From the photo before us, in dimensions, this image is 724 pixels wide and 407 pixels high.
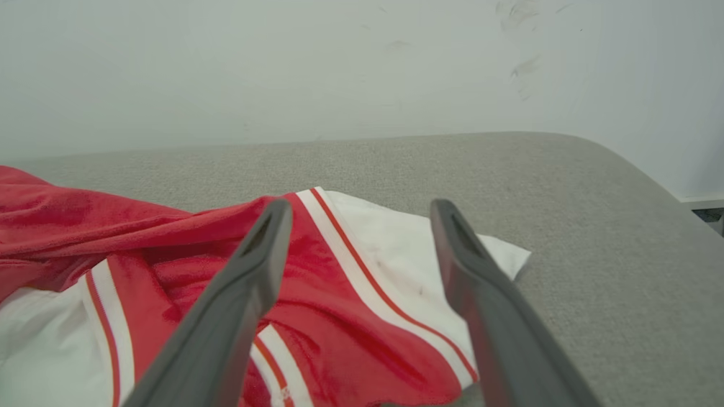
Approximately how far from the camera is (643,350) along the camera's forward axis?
19.5 cm

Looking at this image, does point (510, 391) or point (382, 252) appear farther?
point (382, 252)

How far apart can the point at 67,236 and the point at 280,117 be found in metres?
0.439

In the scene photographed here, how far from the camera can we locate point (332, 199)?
0.245m

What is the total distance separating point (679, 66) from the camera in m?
0.578

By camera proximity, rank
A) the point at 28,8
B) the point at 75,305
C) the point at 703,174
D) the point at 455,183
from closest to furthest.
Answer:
1. the point at 75,305
2. the point at 455,183
3. the point at 28,8
4. the point at 703,174

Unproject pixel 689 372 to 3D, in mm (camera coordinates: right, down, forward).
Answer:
(176, 91, 184)

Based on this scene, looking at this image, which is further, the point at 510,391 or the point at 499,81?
the point at 499,81

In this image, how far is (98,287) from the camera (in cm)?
20.2

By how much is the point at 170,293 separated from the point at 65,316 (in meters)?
0.056

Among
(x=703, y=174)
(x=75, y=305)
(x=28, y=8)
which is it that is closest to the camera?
(x=75, y=305)

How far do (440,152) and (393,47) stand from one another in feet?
0.798

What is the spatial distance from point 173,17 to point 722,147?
3.404ft

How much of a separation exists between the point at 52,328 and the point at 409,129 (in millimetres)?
547

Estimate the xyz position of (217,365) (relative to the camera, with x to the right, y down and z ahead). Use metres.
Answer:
(-0.026, 0.029, 0.063)

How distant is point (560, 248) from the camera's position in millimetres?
263

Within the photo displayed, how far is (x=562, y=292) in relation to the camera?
22.9 centimetres

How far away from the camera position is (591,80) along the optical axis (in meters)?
0.590

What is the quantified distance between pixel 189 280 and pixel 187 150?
26.7 cm

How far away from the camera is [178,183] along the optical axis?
1.146ft

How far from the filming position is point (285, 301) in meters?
0.183

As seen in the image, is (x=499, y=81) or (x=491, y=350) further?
(x=499, y=81)

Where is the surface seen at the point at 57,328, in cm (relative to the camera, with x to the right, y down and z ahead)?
(-17.4, 7.2, 19.4)
